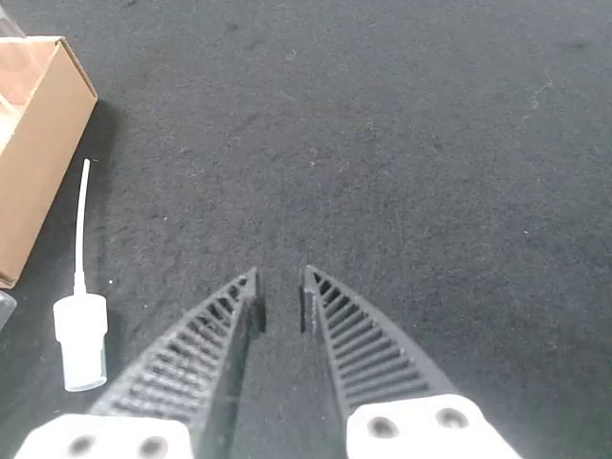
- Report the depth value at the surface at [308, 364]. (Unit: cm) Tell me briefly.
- It's about 20.3 cm away.
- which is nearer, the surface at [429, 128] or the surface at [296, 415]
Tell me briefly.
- The surface at [296, 415].
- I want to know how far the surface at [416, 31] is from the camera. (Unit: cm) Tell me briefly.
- Close to 32.5 cm.
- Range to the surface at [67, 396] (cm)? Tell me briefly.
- I'd estimate 20.9 cm.
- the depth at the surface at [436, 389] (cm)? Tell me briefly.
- Roughly 8.9 cm.
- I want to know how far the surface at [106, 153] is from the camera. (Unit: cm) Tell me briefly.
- 29.2 cm.
